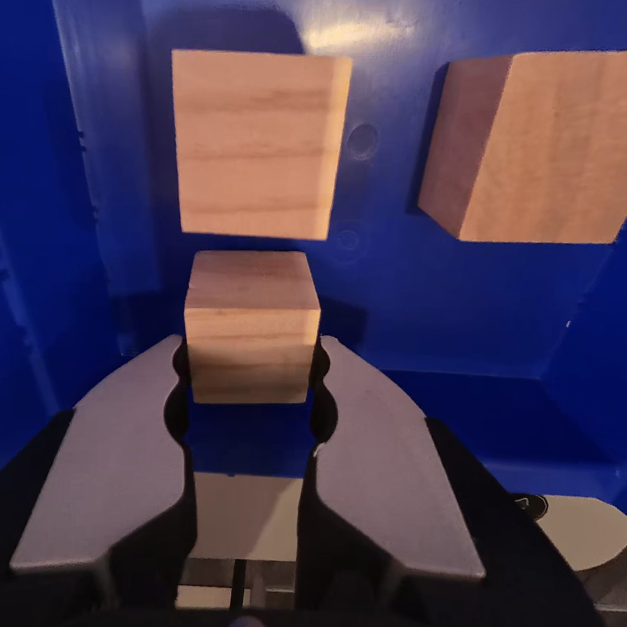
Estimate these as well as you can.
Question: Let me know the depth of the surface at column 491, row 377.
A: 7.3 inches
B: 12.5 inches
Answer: A

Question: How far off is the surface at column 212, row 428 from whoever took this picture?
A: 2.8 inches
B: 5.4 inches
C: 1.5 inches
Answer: B

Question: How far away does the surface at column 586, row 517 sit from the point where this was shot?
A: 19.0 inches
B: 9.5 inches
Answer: B

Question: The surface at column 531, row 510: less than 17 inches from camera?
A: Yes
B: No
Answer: A

